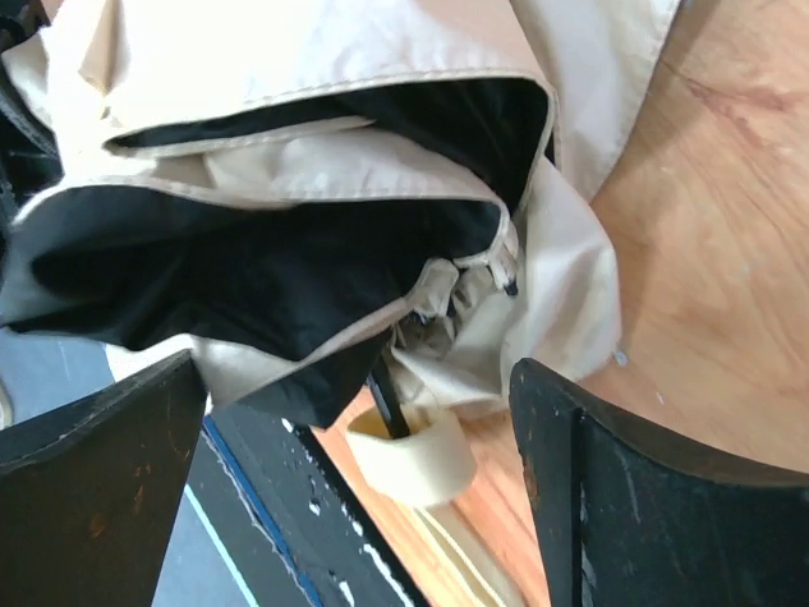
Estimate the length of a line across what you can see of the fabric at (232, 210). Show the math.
True span ≈ 12.4 cm
Edges: (22, 210), (589, 210)
Span in pixels = 589 - 22 = 567 px
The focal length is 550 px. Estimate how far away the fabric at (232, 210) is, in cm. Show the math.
Depth = focal length · true span / span in pixels = 550 · 12.4 / 567 = 12.0 cm
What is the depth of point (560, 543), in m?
0.105
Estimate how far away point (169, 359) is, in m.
0.131
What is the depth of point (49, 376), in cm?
48.6
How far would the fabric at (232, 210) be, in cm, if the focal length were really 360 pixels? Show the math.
Depth = focal length · true span / span in pixels = 360 · 12.4 / 567 = 7.9 cm
